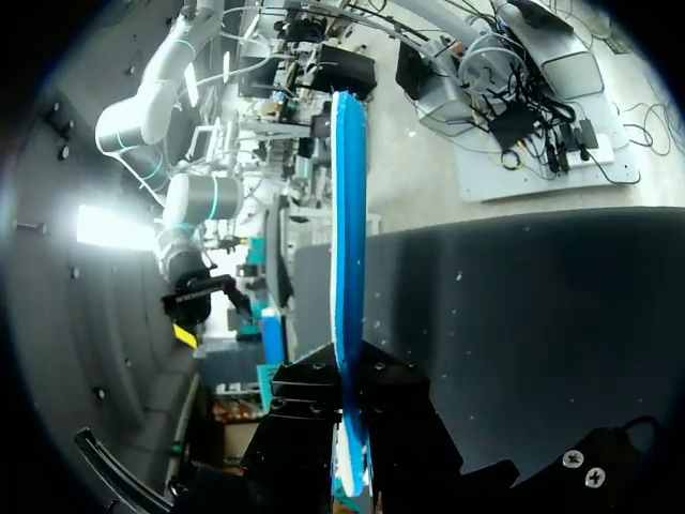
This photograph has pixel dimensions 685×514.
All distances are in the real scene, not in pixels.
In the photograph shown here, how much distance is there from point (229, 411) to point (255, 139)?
14.120 ft

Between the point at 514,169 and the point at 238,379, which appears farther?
the point at 238,379

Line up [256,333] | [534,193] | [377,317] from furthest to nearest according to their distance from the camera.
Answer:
[256,333]
[534,193]
[377,317]

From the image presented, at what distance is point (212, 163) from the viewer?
4.529ft

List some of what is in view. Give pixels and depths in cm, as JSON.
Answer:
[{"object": "insole", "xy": [349, 269], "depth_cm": 7.3}]

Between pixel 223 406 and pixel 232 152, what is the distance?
161.10 inches

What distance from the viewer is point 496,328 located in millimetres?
129

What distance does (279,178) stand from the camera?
375.2 cm

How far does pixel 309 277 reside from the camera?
22.92 inches

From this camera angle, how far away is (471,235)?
0.152 meters

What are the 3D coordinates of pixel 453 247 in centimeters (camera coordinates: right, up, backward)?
(8.5, 1.2, -16.9)

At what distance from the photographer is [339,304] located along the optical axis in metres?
0.076

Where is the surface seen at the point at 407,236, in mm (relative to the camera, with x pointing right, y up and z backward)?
(60, 27, -225)

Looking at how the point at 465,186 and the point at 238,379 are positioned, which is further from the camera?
the point at 238,379

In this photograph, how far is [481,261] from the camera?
0.144 metres

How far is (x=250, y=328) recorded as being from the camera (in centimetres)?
183.0

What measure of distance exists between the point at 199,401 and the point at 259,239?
3.611 metres

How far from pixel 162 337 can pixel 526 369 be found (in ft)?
16.497
